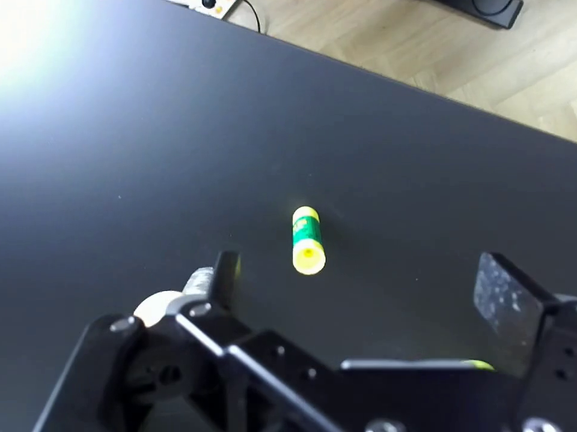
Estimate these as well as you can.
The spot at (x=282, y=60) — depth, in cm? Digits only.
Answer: 46.2
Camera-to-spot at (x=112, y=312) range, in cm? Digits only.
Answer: 57.7
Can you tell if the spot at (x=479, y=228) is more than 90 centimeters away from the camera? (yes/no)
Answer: no
